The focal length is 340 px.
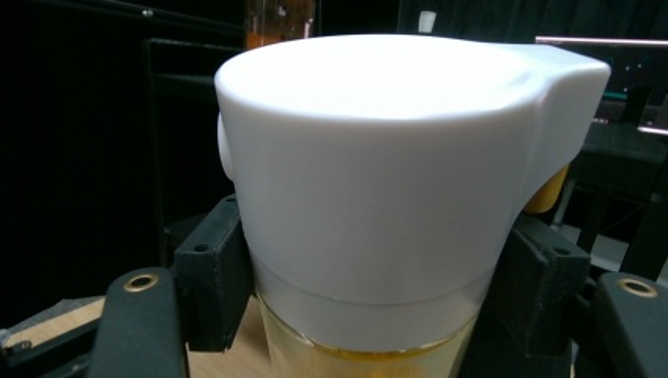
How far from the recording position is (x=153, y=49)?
30.5 cm

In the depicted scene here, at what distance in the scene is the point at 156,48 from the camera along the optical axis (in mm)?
308

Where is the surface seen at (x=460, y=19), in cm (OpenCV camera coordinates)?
(106.3, -141.1, 284.1)

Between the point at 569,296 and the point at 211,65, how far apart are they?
1.278 ft

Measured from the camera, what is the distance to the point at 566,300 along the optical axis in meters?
0.07

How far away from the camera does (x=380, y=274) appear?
6.1cm

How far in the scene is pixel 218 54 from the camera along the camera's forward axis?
1.242 ft

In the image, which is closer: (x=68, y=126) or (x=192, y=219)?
(x=192, y=219)

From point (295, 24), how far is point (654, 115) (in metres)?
1.78

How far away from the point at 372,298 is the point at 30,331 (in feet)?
1.38

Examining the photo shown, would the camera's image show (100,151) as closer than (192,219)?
No

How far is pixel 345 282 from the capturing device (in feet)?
0.20

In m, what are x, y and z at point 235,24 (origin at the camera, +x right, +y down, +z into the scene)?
(-0.325, -0.545, 1.131)

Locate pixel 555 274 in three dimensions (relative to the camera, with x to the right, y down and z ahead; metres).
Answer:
(0.043, 0.017, 0.065)

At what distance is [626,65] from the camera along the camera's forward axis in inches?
57.34

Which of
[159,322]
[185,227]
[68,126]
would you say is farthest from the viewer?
[68,126]

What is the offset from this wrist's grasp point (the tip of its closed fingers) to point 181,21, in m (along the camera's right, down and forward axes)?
(-0.450, -0.495, 0.880)

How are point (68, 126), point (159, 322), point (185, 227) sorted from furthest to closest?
point (68, 126), point (185, 227), point (159, 322)

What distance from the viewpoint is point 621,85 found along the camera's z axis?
57.87 inches

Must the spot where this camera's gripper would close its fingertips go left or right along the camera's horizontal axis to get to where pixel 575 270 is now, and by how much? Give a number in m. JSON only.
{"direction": "right", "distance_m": 0.038}

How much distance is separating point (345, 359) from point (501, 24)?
10.415 ft

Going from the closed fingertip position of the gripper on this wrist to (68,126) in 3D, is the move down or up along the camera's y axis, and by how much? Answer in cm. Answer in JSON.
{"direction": "up", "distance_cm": 16.0}

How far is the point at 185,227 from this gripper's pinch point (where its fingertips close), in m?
0.27

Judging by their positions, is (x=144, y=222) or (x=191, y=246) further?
(x=144, y=222)

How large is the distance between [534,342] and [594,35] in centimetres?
301.1

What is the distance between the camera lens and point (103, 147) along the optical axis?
3.003ft
